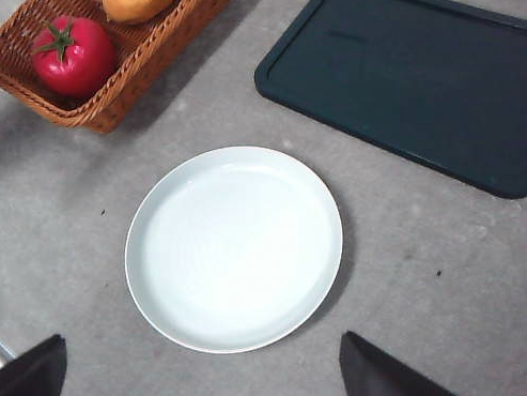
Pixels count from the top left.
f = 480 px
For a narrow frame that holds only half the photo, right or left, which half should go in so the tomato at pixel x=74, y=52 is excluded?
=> Right.
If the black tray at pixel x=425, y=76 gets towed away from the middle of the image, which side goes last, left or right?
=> Left.
